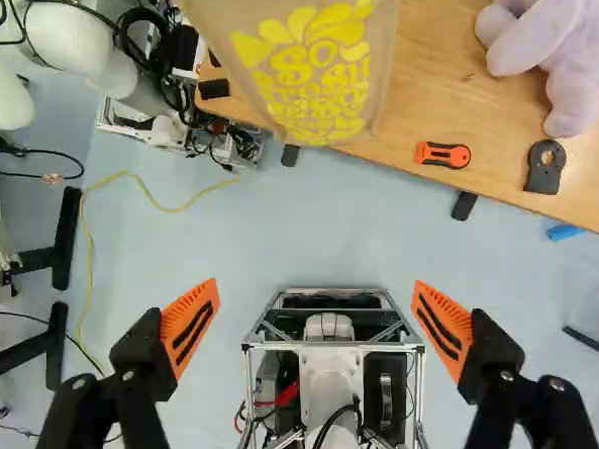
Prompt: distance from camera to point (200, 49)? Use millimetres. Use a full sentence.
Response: In this image, the depth of point (200, 49) is roughly 732 mm.

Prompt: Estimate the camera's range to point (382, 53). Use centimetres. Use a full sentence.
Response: In camera coordinates, point (382, 53) has a depth of 30.0 cm.

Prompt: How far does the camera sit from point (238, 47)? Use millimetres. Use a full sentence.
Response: The z-distance from the camera to point (238, 47) is 268 mm.

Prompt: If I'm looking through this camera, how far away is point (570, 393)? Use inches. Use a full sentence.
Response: From where the picture was taken, point (570, 393) is about 3.3 in away.

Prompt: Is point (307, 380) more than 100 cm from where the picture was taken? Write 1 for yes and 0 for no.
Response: 0

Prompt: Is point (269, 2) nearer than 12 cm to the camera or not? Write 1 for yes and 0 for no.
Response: 0

